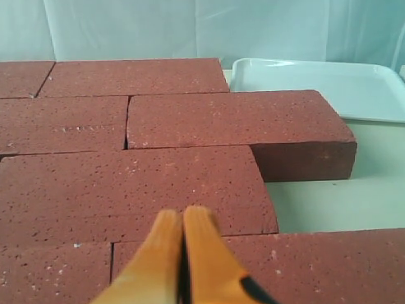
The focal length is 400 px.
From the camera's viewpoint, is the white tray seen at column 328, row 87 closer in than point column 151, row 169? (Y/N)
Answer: N
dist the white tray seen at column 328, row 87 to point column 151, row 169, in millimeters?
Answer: 380 mm
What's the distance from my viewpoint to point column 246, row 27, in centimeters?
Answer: 69.0 cm
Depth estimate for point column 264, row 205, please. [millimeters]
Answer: 333 mm
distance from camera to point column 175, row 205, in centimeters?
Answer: 33.0 cm
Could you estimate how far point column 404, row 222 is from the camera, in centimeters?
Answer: 39.5 cm
